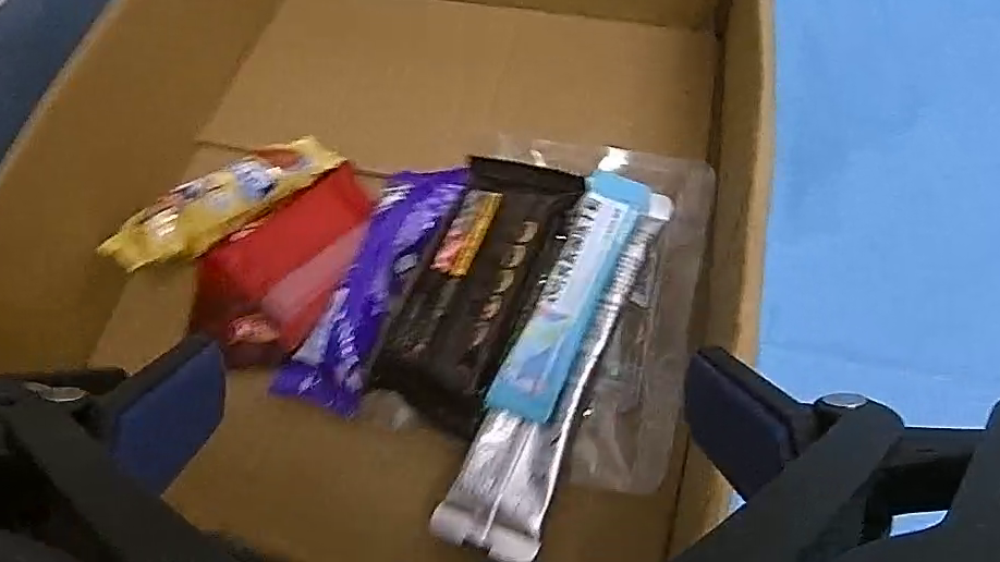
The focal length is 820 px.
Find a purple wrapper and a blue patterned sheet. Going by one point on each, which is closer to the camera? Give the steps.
Purple wrapper: pixel (327, 373), depth ≈ 32.0 cm
Blue patterned sheet: pixel (986, 97), depth ≈ 41.1 cm
Compare the depths: 32.0 < 41.1
Closer: purple wrapper
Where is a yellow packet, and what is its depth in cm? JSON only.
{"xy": [187, 220], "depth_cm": 35.1}
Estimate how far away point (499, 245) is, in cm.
32.9
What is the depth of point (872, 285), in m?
0.36
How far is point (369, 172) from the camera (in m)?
0.41
